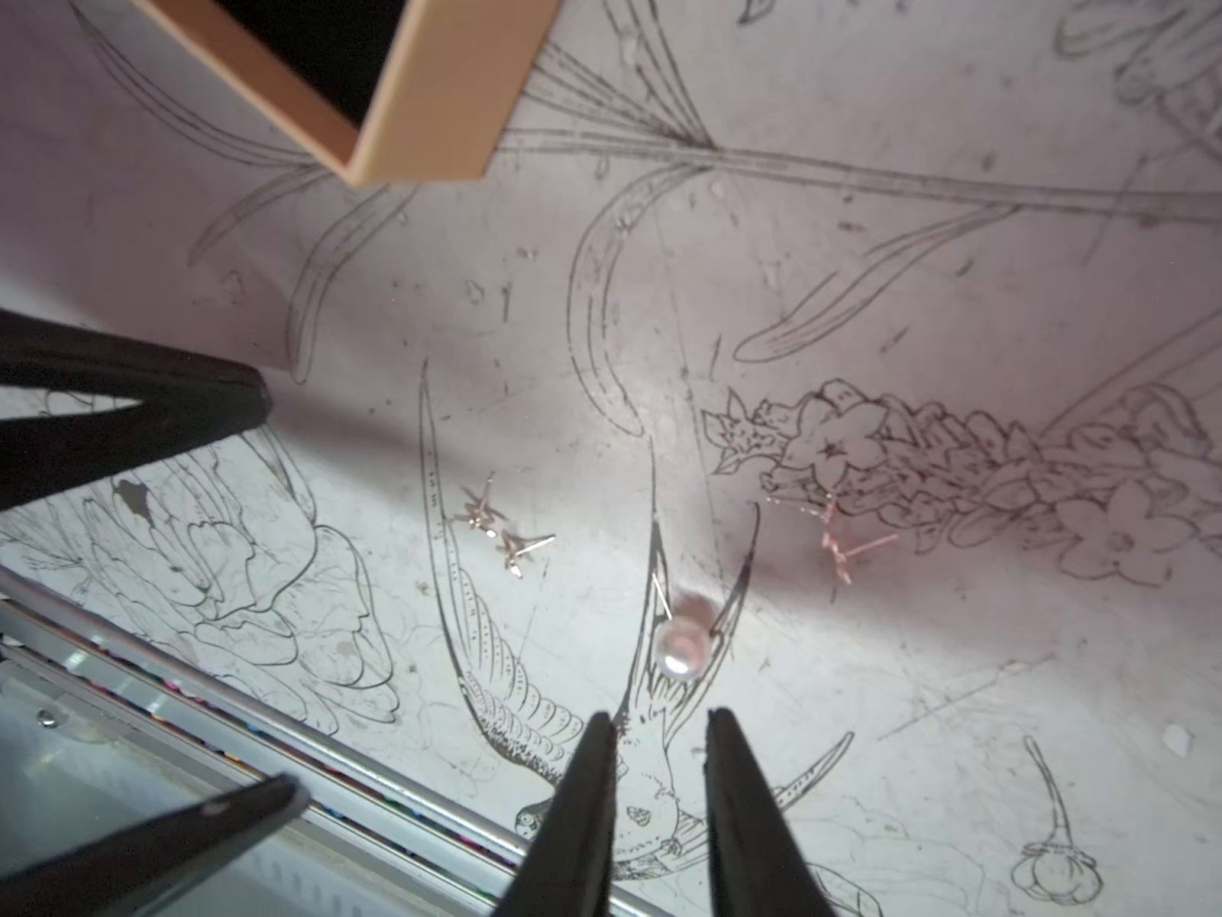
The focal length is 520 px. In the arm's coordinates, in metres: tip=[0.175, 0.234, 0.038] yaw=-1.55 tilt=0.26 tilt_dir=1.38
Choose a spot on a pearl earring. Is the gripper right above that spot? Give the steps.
Pearl earring: pixel (682, 646)
Going straight down, the gripper lands at: (697, 618)
Offset right in the image ~ -0.003 m
Offset up in the image ~ -0.008 m
Image right, in the arm's axes = (cos(yaw), sin(yaw)) = (cos(-1.55), sin(-1.55)) = (0.021, -1.000)
Image up, in the arm's axes = (-sin(yaw), cos(yaw)) = (1.000, 0.021)
Move = offset right * image right + offset up * image up = -0.003 * (0.021, -1.000) + (-0.008) * (1.000, 0.021) = (-0.008, 0.003) m
Goal = tip + move = (0.175, 0.234) + (-0.008, 0.003) = (0.167, 0.237) m
Length of the move = sqrt((-0.008)**2 + 0.003**2) = 0.009 m
Lined up (within 0.02 m)? 0.009 < 0.02, so yes
